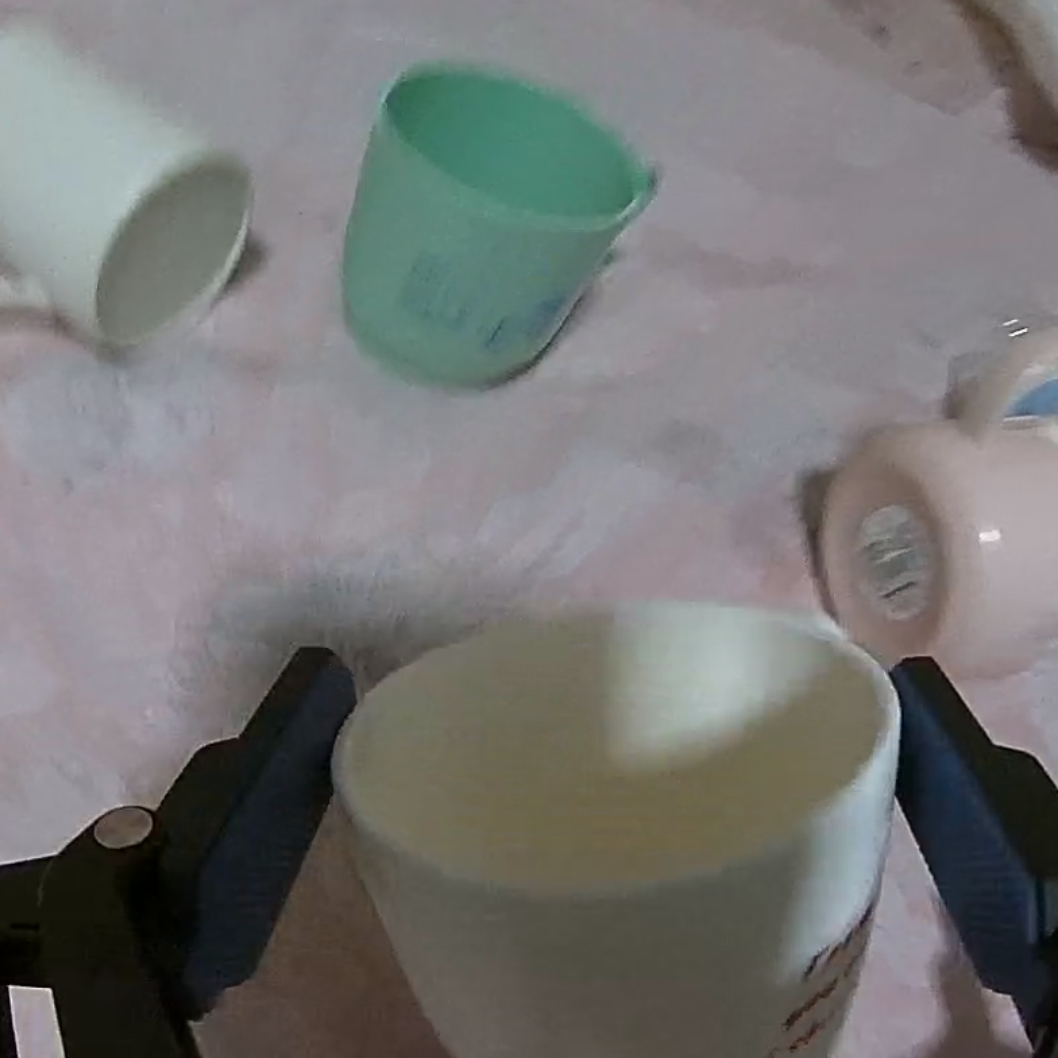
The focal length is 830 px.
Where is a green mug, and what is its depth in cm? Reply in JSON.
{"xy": [460, 305], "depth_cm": 25.4}
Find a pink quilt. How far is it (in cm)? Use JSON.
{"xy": [18, 603], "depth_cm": 17.1}
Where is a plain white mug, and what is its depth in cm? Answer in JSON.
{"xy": [92, 213], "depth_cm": 19.9}
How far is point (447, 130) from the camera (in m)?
0.276
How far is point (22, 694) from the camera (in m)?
0.157
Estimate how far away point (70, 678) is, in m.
0.166
